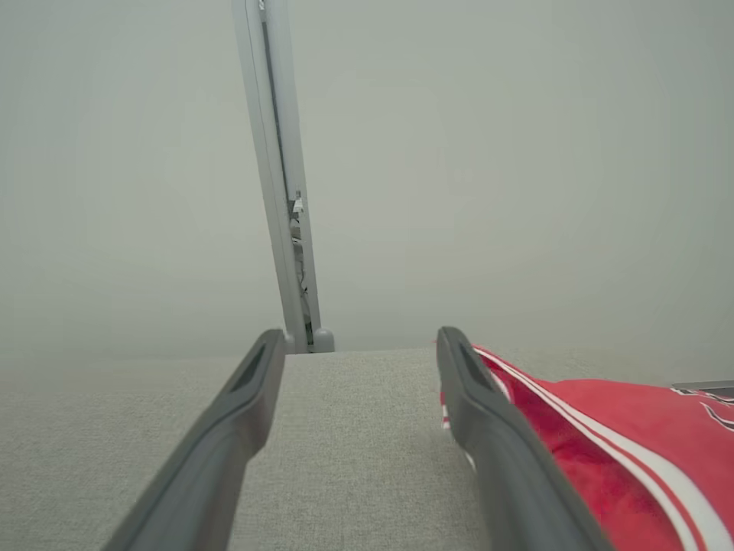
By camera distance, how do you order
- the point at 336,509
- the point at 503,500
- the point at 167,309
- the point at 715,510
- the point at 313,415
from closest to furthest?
the point at 503,500 → the point at 715,510 → the point at 336,509 → the point at 313,415 → the point at 167,309

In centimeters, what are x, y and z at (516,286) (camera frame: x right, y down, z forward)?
(27.1, 2.0, 69.7)

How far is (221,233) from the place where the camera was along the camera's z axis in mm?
651

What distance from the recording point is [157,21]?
1.807 feet

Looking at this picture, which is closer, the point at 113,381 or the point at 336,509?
the point at 336,509

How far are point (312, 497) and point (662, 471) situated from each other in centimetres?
18.7

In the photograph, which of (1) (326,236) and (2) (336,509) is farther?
(1) (326,236)

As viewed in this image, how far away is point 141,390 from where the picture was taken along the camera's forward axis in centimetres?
35.6

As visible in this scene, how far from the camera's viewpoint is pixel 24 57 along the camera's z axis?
0.556m

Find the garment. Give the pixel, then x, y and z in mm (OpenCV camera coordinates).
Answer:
[669,451], at (130, 76, 157)

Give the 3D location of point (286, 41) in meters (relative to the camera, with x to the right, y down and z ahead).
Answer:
(-0.120, -0.343, 0.573)

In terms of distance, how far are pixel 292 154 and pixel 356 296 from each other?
266 millimetres

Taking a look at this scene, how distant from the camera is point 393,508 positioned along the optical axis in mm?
221

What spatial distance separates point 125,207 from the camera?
63.0 cm

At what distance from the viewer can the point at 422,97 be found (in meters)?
0.596

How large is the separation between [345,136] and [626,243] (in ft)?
1.701

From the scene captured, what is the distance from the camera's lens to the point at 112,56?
562mm

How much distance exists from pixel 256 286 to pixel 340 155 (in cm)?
27.3
